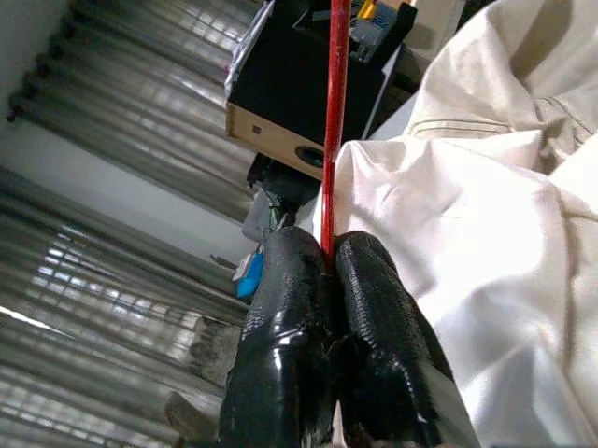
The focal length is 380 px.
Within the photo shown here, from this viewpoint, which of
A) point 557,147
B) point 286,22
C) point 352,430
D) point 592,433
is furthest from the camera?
point 286,22

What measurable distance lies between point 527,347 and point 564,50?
22.4 centimetres

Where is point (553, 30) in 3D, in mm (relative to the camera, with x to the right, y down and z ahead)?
(187, -140, 272)

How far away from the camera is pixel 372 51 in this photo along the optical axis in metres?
1.046

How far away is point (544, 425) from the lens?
4.75 inches

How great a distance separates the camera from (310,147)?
0.951m

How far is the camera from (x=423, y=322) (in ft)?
0.210

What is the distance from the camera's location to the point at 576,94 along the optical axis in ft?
0.737

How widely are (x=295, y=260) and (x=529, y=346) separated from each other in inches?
4.47

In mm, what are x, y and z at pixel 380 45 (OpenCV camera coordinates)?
(219, -473, 1002)

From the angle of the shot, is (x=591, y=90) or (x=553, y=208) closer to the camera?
(x=553, y=208)

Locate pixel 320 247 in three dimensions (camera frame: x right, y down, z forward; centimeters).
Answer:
(0.5, 0.6, 8.3)

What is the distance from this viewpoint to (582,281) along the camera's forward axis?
13.7 centimetres

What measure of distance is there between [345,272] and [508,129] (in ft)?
0.711

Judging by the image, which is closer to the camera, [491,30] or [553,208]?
[553,208]

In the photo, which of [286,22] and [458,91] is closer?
[458,91]

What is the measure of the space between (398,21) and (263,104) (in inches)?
16.21

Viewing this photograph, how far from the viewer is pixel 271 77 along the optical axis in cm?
90.8

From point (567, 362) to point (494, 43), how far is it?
195 millimetres

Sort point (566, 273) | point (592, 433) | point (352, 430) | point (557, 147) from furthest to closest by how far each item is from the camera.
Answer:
1. point (557, 147)
2. point (566, 273)
3. point (592, 433)
4. point (352, 430)

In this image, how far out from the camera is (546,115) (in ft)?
0.744

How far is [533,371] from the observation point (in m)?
0.131
